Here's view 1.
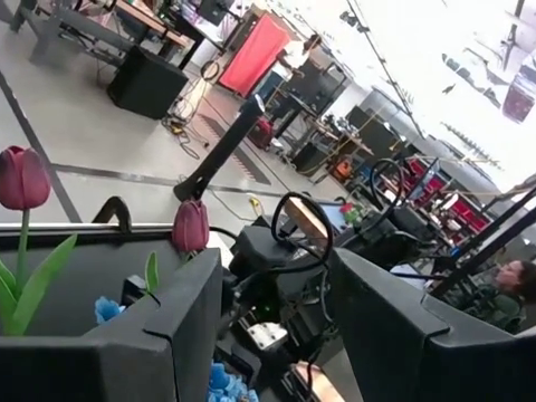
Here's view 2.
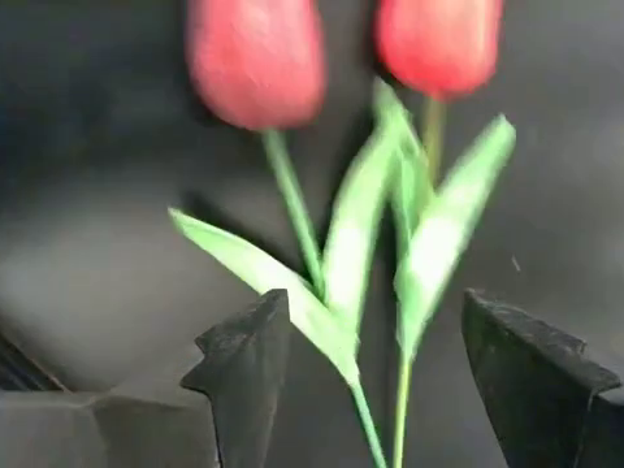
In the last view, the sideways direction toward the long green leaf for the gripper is right.
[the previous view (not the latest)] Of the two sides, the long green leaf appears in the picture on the left.
